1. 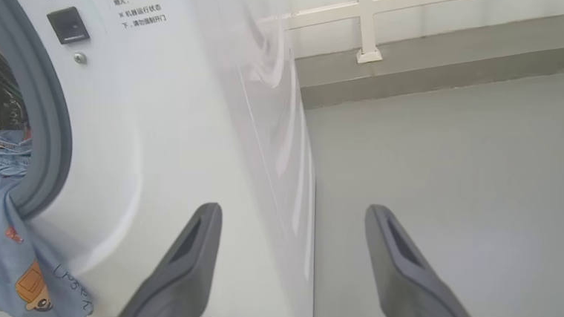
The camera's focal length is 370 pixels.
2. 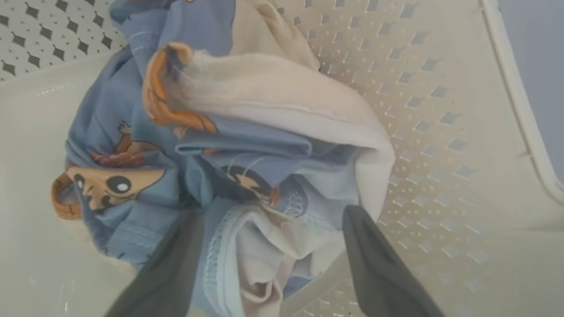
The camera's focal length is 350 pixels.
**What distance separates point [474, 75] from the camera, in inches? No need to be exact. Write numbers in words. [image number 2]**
Six inches.

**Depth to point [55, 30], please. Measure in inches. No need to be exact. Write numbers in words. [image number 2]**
Five inches.

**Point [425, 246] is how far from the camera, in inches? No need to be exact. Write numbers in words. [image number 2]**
Eight inches.

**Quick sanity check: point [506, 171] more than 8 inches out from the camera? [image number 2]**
No.

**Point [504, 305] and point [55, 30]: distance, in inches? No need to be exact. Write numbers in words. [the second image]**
Nine inches.

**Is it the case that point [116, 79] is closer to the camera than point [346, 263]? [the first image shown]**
Yes.

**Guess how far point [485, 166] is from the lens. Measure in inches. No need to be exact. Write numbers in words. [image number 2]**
Six inches.

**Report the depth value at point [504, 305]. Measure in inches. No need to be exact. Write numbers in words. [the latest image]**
Six inches.

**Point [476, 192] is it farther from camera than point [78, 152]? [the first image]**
Yes.

